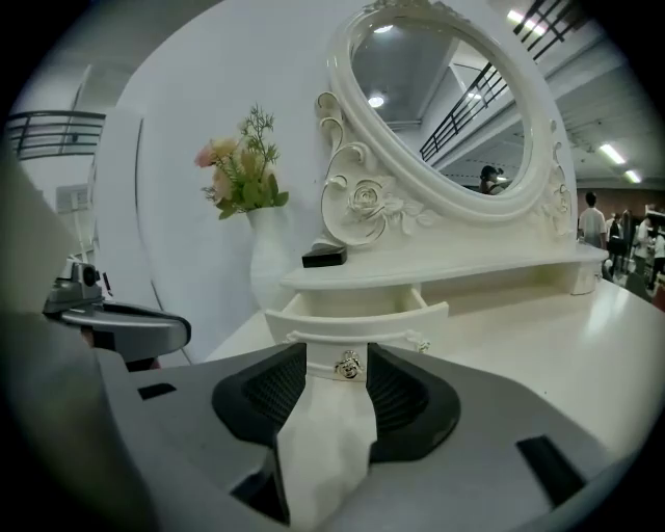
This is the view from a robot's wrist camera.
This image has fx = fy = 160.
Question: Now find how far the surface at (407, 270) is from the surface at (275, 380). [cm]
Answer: 15.9 cm or so.

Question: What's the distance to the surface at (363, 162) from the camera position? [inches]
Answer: 9.5 in or so.

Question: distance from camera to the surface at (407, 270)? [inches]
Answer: Around 6.5 in.

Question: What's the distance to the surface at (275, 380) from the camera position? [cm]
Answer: 6.3 cm or so.

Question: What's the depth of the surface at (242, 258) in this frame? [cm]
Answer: 39.3 cm.

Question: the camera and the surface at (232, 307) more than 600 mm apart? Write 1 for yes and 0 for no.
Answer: 0

